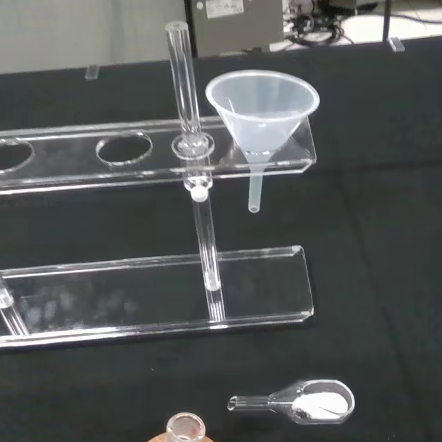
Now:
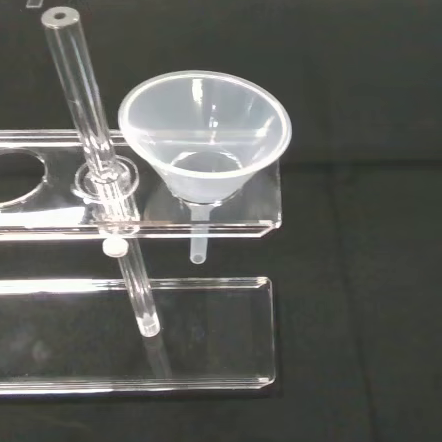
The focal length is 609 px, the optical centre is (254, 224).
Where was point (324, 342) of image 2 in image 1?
[349, 288]
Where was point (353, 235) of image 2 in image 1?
[364, 216]
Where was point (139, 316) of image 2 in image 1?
[205, 274]
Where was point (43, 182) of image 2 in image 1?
[149, 150]
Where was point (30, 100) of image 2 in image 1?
hidden
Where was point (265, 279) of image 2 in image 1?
[298, 247]
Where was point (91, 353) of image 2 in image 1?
[169, 305]
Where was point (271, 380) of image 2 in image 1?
[311, 313]
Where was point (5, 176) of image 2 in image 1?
[119, 151]
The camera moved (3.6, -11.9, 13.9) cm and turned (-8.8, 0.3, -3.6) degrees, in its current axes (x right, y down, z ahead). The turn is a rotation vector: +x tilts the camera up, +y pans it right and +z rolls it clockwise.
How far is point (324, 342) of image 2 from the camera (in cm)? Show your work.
Match in image 1: (349, 288)
Lens distortion: small
With the camera's turn undone = (349, 288) rotated by (8.8, -0.3, 3.6) degrees = (344, 200)
Shift in y = 200 - 342 = -142 px
Pixels from centre = 200 - 224 = -24 px
Depth = (focal length · move down - pixels from centre · move ahead) / shift = (609 · (-11.9) - (-24) · 13.9) / (-142) = (-7247.1 - (-333.6)) / (-142) = -6913.5 / (-142) = 48.7 cm
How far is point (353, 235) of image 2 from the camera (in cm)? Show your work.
Match in image 1: (364, 216)
Lens distortion: small
With the camera's turn undone = (364, 216) rotated by (8.8, -0.3, 3.6) degrees = (365, 129)
Shift in y = 129 - 235 = -106 px
Pixels from centre = 129 - 224 = -95 px
Depth = (focal length · move down - pixels from centre · move ahead) / shift = (609 · (-11.9) - (-95) · 13.9) / (-106) = (-7247.1 - (-1320.5)) / (-106) = -5926.6 / (-106) = 55.9 cm
